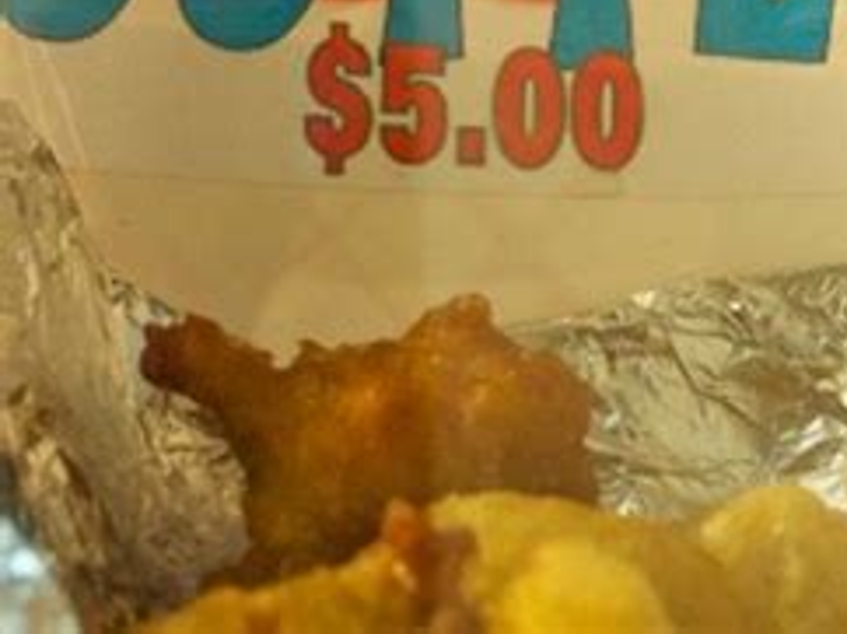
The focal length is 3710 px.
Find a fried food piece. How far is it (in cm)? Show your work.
Pixel: (376, 425)
Edge pixels: (152, 383), (589, 415)
Apparent size = sqrt((589 - 152)^2 + (415 - 383)^2) = 438 px
True size: about 6.0 cm
Distance = focal length * true size / apparent size = 3710 * 6.0 / 438 = 50.8 cm
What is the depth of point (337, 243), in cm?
53.4
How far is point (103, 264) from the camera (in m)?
0.522
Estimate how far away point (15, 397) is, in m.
0.487
